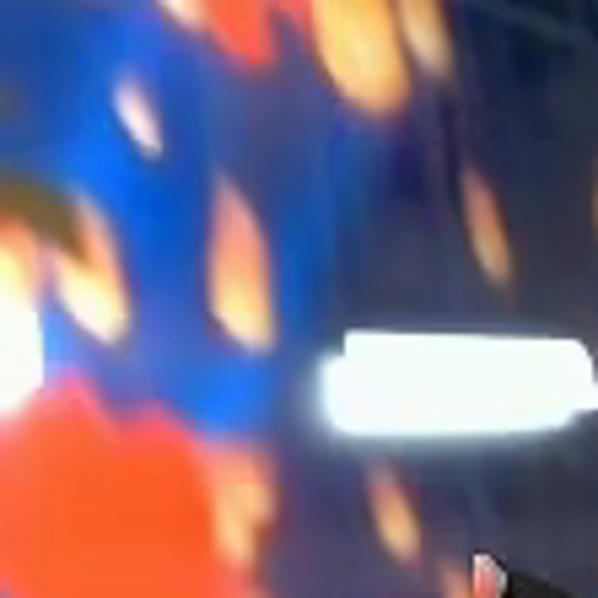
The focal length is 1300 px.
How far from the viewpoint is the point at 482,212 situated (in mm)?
573

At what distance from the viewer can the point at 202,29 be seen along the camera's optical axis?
47.9 cm

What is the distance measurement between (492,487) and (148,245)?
19.3 centimetres

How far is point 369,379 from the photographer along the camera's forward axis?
50.3 centimetres

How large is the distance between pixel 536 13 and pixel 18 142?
1.011ft

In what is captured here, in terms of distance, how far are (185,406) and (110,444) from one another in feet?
0.113

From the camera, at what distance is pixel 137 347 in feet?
1.407

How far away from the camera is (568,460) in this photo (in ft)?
1.912

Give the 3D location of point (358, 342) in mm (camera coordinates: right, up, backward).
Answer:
(23, -17, -503)

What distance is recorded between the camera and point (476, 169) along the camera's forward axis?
22.71 inches

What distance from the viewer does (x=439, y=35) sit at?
57.7 cm

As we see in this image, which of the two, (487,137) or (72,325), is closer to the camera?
(72,325)

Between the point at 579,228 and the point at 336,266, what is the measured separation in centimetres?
16.8

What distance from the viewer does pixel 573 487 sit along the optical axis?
0.582 metres

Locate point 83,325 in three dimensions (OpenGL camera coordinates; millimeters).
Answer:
(-69, -9, -416)

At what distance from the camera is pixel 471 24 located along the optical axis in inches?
23.41

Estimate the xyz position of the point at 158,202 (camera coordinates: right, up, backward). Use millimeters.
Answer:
(-48, 33, -448)

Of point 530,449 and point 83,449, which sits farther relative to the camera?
point 530,449

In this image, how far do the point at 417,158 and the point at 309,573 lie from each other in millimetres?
185

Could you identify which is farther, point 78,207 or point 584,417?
point 584,417

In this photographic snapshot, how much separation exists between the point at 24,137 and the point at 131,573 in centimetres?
14.4
